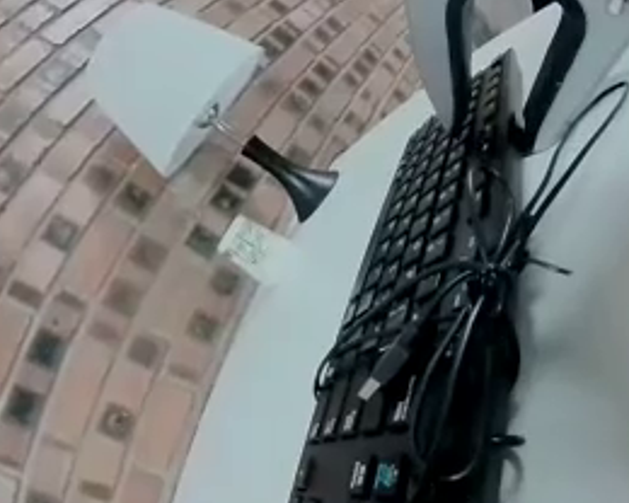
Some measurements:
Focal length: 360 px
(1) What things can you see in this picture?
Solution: I can see a black keyboard with a bundled USB cable, a small lamp, a small pale object with markings, a white surface, a brick-patterned wall and part of the gripper.
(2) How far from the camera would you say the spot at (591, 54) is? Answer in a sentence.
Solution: The depth of the spot at (591, 54) is 14.0 centimetres.
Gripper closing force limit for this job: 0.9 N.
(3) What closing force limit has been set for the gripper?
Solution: The gripper's closing force limit is set to 0.9 N.
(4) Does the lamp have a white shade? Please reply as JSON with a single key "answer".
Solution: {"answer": "yes"}
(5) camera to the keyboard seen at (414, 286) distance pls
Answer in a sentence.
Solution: The depth of the keyboard seen at (414, 286) is 15.2 centimetres.
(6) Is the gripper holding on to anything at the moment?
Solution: The gripper doesn't clearly hold anything, though its dark-edged fingers are right by the far end of the keyboard.
